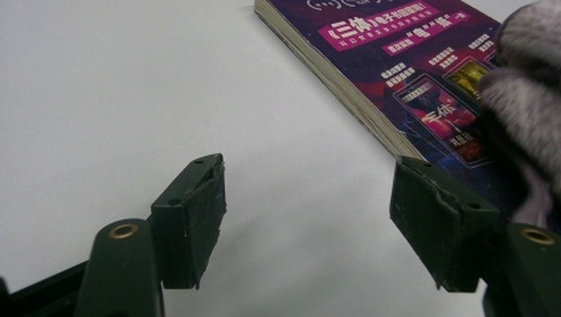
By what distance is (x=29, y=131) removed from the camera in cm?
13.2

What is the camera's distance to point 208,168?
0.09 m

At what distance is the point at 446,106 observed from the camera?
168 mm

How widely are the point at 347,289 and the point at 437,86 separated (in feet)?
0.46

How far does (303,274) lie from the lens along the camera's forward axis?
0.361 feet

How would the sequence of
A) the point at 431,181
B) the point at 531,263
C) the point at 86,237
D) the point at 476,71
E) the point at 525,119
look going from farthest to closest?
the point at 476,71 → the point at 525,119 → the point at 86,237 → the point at 431,181 → the point at 531,263

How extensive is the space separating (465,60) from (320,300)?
0.19 m

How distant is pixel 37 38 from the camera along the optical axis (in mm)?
170

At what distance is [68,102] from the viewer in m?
0.14

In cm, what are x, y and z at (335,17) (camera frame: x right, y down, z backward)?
(4.0, -10.3, -20.9)

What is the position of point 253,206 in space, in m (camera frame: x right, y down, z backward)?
(-0.012, 0.021, -0.124)

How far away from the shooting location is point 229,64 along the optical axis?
6.99 inches

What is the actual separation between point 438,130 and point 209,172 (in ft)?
0.42

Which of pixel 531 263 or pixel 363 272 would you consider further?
pixel 363 272

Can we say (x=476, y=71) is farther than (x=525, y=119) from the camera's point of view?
Yes

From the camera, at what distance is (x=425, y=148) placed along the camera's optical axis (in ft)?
0.47

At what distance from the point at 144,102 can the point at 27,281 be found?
0.299 ft

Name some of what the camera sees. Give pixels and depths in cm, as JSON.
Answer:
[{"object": "book", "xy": [397, 73], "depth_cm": 18.0}]
